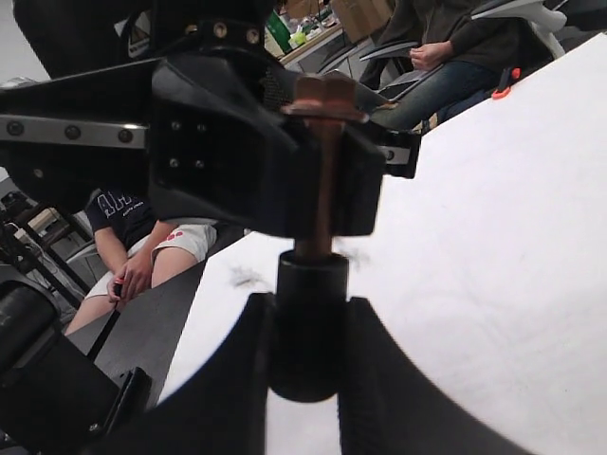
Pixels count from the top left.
Input: How far back is the black sleeve @ (309, 327) relative to point (402, 418), as seen by the camera in millimetres? Format: JSON
Output: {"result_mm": 37}
Input: Compute the depth of point (546, 80) in camera coordinates. (in millimetres) Format: JSON
Output: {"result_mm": 541}
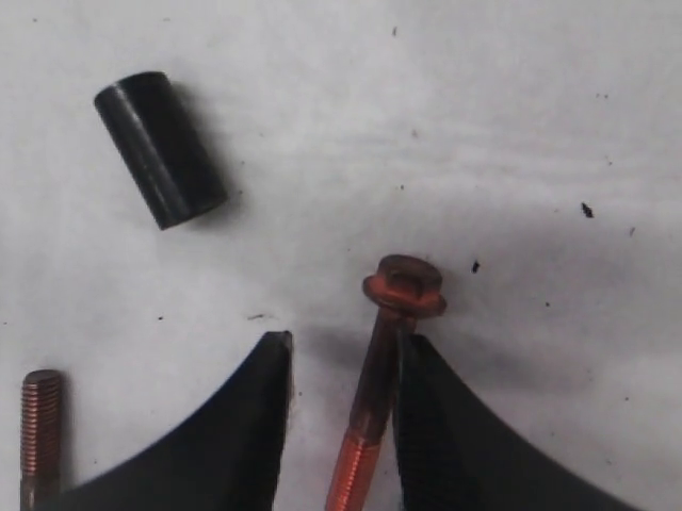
Input: Compute the depth of the copper bolt @ (376, 394) in camera coordinates. (in millimetres) Format: JSON
Output: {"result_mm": 125}
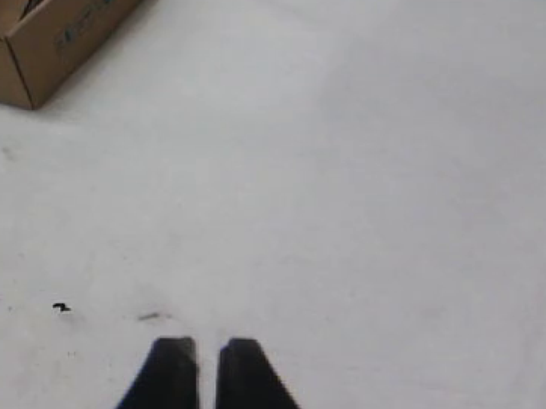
Input: Compute the depth of point (70, 349) in camera coordinates. (in millimetres) Format: JSON
Output: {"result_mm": 319}
